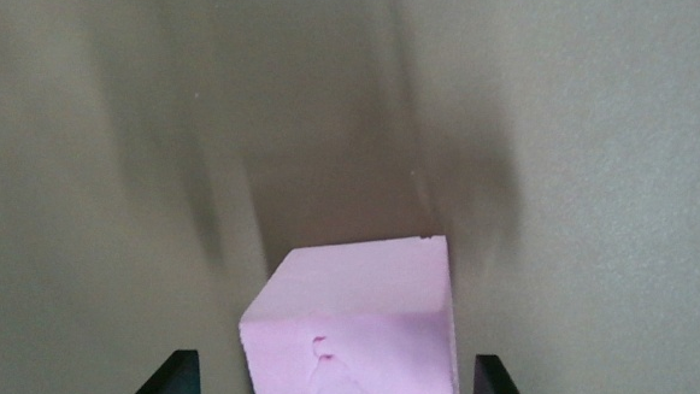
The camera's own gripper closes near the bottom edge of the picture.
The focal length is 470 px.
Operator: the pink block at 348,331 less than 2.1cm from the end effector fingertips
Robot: no
